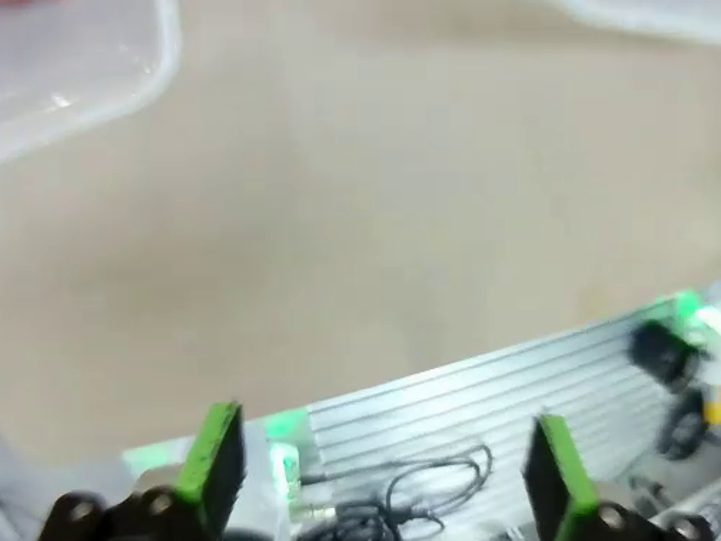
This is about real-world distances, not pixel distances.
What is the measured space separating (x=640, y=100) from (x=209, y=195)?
407 mm

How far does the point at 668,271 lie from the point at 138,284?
1.786 feet

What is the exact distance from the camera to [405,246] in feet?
1.416

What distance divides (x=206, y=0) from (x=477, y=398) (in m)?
0.590

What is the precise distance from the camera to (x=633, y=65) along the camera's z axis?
423mm

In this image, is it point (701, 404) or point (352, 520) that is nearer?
point (352, 520)

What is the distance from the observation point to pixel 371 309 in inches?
17.50

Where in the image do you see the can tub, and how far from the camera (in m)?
(30, 43), 0.305 m

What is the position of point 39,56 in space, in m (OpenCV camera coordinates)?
(-0.238, -0.162, 0.311)

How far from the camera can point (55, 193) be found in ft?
1.143

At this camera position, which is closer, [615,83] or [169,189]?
[169,189]

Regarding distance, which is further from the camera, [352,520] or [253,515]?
[352,520]

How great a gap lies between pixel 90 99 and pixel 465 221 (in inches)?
12.53

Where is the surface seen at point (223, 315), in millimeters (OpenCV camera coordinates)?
(-112, 37, 415)

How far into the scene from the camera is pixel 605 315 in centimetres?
51.4

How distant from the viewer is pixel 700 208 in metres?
0.501

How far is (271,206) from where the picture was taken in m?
0.394

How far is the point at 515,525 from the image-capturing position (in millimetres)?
818
